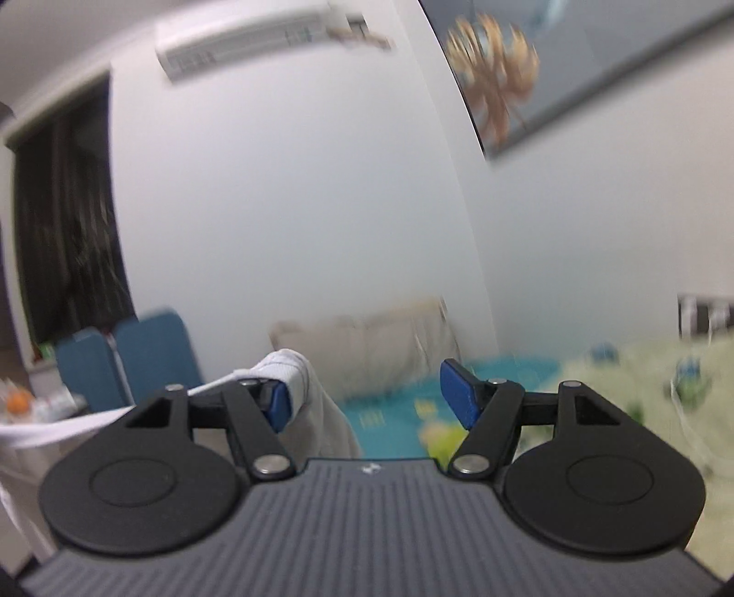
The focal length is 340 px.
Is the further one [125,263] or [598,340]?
[125,263]

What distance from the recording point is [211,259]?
1.298 m

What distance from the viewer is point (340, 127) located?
1.378 meters

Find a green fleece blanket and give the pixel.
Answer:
[642, 390]

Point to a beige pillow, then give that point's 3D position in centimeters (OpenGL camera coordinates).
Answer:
[367, 335], at (-1.8, -17.7, -123.6)

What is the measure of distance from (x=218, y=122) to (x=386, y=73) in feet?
2.676

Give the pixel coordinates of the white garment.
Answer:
(321, 413)

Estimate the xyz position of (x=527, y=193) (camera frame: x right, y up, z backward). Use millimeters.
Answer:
(512, 306, -1018)

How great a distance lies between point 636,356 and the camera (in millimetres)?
510

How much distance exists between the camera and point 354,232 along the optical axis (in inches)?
54.67

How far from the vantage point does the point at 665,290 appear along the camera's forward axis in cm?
57.9

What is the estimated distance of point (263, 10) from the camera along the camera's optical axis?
3.603 feet

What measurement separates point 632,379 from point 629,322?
0.430 m

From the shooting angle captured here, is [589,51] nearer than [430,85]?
Yes

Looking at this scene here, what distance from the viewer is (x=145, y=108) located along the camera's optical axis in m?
1.217

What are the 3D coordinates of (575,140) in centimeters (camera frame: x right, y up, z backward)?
(54.3, 38.9, -73.4)

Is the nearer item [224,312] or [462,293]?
[224,312]

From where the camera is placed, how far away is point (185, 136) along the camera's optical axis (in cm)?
126.4

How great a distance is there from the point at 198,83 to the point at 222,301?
3.453ft

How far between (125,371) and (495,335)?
66.11 inches
